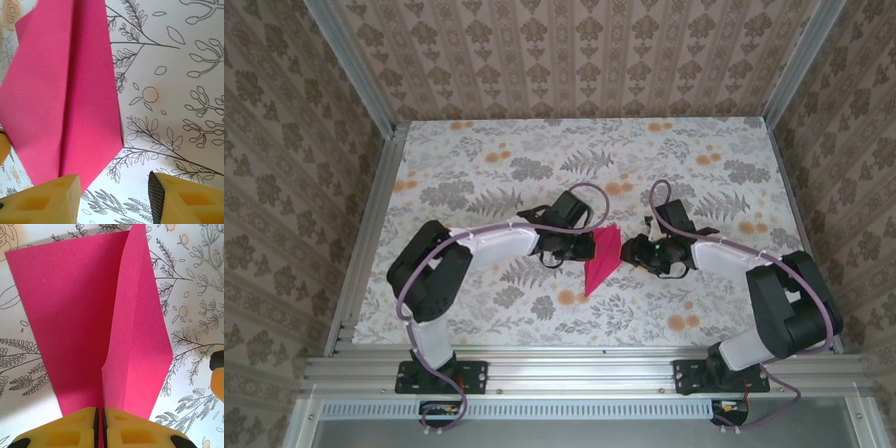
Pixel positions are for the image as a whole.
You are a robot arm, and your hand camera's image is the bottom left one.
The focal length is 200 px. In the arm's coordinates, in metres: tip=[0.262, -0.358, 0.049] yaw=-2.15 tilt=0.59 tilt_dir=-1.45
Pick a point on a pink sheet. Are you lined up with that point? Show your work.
Pink sheet: pixel (80, 324)
Spot straight below the gripper: (77, 395)
Offset right in the picture: about 0.003 m
Offset up in the picture: about 0.045 m
Picture right, in the arm's axes = (cos(yaw), sin(yaw)) = (cos(-2.15), sin(-2.15)) = (-0.547, -0.837)
Picture up, in the arm's axes = (-sin(yaw), cos(yaw)) = (0.837, -0.547)
Move = offset right * picture right + offset up * picture up = 0.003 * (-0.547, -0.837) + 0.045 * (0.837, -0.547) = (0.036, -0.027) m
Goal = tip + move = (0.262, -0.358) + (0.036, -0.027) = (0.298, -0.385) m
Length of the move = sqrt(0.036^2 + (-0.027)^2) = 0.045 m
Lined up (within 0.02 m)? 0.045 >= 0.02, so no
